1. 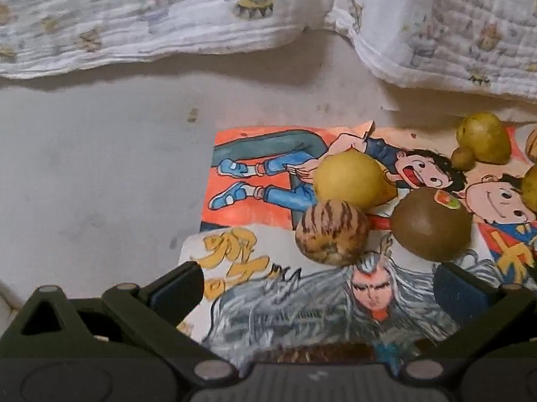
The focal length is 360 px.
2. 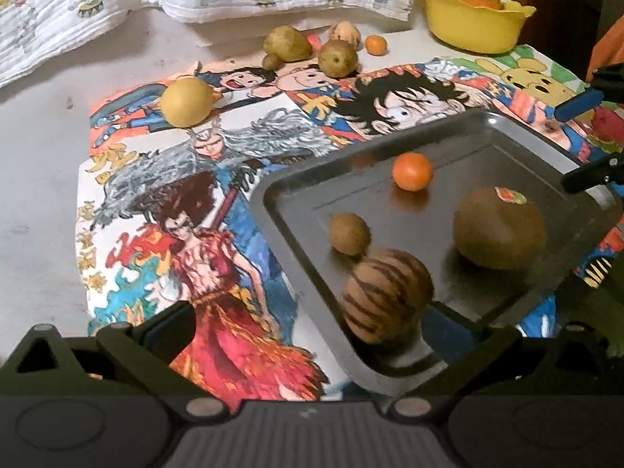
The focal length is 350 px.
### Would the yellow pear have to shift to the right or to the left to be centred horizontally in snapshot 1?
left

